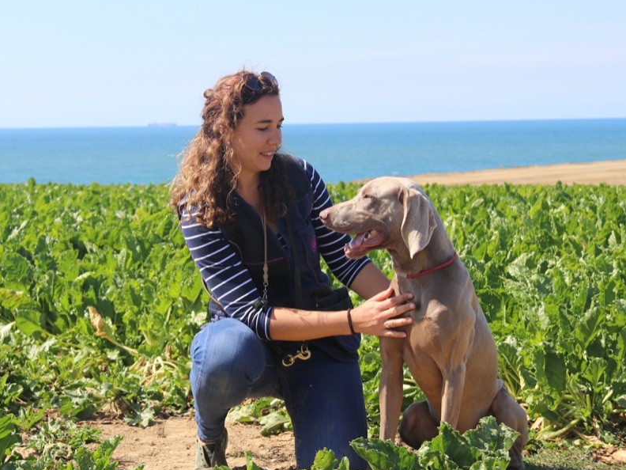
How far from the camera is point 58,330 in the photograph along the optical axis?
725 centimetres

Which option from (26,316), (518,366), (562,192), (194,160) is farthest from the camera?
(562,192)

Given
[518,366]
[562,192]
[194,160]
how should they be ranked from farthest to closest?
[562,192]
[518,366]
[194,160]

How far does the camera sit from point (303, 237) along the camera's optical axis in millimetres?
4572

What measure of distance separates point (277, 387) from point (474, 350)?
1328 mm

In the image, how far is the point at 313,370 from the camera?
4.53 m

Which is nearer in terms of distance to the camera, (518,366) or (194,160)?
(194,160)

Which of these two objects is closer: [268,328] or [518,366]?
[268,328]

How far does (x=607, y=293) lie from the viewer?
5.41 meters

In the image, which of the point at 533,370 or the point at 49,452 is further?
the point at 533,370

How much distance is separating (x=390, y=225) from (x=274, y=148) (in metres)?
1.04

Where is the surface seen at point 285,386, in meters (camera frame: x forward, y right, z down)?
(4.62, -0.15, 0.83)

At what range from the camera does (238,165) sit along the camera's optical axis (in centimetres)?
442

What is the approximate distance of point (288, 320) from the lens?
4.10m

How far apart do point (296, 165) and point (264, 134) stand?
350mm

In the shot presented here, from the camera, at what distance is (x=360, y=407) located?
452cm

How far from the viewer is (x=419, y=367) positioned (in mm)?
3755

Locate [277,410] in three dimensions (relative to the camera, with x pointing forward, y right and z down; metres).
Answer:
(5.68, -0.24, 1.18)

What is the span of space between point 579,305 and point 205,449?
2.51 m

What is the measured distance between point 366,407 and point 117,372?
204 centimetres

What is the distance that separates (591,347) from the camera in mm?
5258

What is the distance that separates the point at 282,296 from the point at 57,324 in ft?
10.4

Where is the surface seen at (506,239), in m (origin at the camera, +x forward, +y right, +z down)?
(8.33, 1.92, 0.04)
